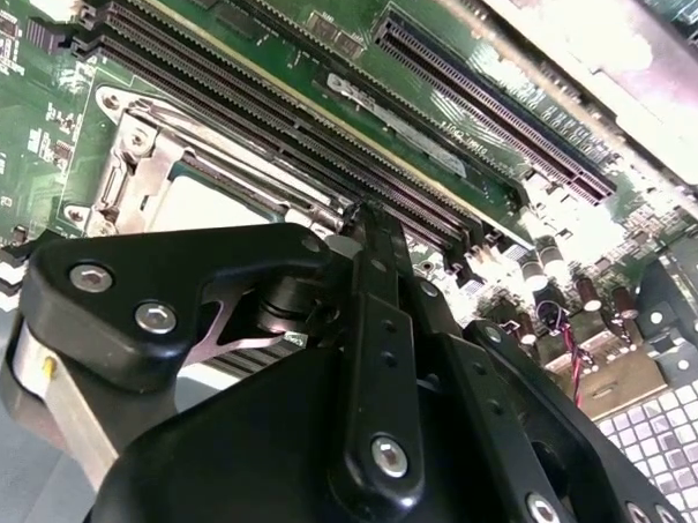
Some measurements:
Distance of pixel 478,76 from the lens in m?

0.130

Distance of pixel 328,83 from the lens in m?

0.118

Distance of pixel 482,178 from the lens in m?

0.144

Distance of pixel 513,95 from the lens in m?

0.137

